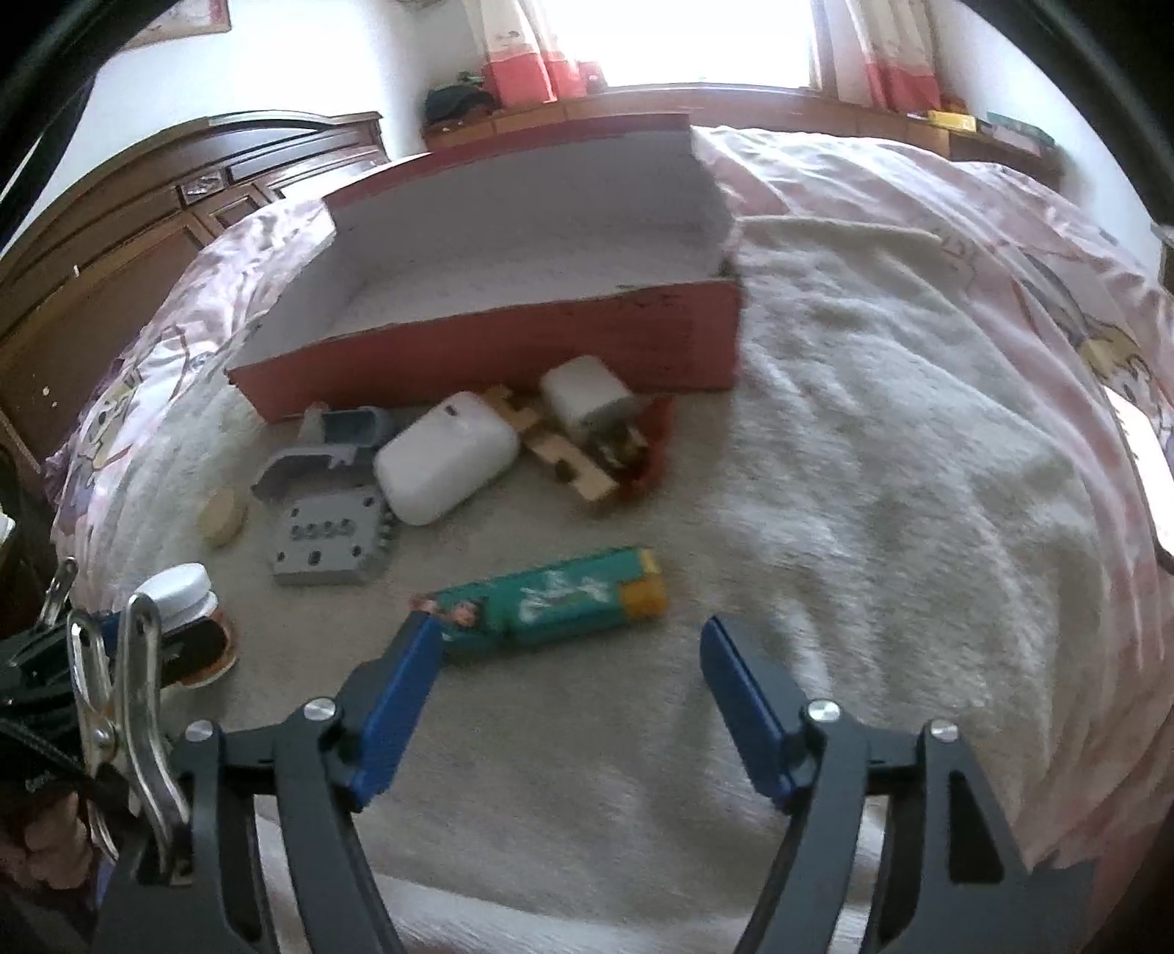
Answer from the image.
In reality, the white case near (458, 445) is 0.052 meters wide.
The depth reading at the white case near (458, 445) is 0.160 meters.
